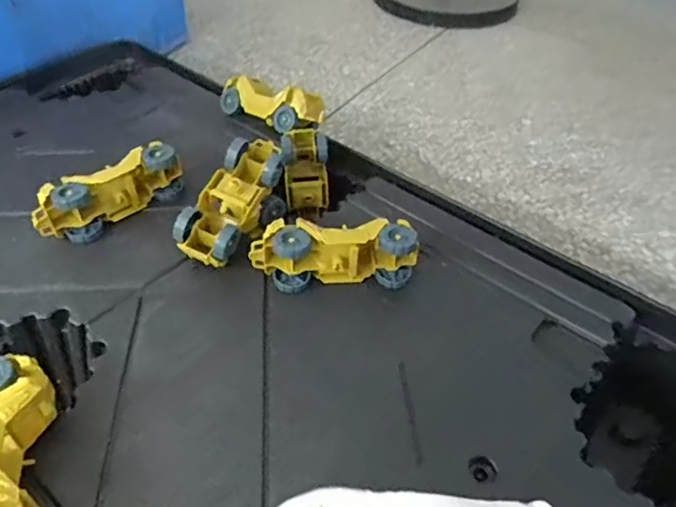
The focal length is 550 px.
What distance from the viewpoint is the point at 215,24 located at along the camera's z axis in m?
1.308

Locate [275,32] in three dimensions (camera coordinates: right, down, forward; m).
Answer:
(-0.143, -0.506, 1.257)

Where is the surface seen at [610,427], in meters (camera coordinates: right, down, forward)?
(0.315, 0.201, 0.635)

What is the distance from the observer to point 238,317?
557 millimetres

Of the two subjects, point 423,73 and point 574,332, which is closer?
point 574,332

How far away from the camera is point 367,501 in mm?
286

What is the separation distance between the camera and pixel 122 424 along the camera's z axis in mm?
475

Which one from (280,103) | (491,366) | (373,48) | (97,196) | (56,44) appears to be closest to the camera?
(491,366)

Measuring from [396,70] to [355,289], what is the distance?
724mm

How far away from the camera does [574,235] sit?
32.78 inches

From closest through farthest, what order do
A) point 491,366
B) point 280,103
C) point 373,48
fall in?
point 491,366 → point 280,103 → point 373,48

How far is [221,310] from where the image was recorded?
564 mm

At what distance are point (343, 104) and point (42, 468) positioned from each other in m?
0.860

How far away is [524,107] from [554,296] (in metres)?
0.546

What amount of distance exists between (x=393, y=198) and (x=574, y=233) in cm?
32.0

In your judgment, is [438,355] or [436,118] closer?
[438,355]

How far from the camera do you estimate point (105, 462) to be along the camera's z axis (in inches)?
17.77

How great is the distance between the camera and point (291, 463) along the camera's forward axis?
18.11 inches

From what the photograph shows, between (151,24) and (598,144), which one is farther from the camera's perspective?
(151,24)

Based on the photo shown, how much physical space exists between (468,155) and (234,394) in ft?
2.112

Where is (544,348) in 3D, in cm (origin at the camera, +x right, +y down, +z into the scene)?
(21.1, 9.8, 56.1)

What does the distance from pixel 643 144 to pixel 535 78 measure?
0.248m

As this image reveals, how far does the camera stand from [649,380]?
0.591 metres
